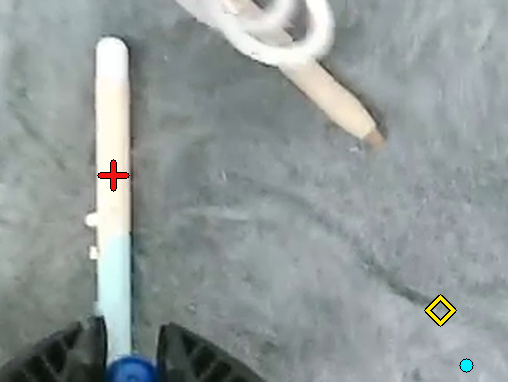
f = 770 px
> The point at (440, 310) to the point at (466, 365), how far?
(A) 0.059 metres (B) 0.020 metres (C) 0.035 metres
B
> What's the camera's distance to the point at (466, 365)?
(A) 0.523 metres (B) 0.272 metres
B
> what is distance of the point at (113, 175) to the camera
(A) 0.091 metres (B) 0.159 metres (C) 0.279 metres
C
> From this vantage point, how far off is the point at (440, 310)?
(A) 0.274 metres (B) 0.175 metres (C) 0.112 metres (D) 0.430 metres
A
